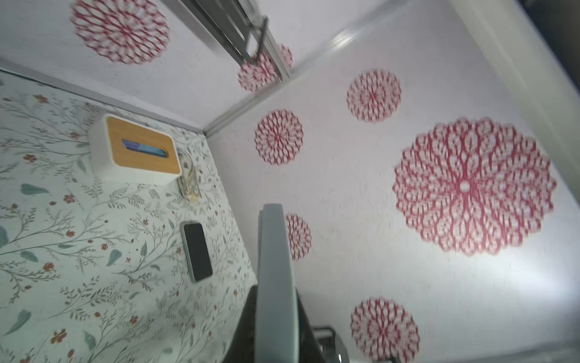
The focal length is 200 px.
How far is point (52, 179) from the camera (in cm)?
34.9
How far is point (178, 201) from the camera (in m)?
0.574
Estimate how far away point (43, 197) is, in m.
0.329
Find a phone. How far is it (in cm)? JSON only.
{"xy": [192, 230], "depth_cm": 56.6}
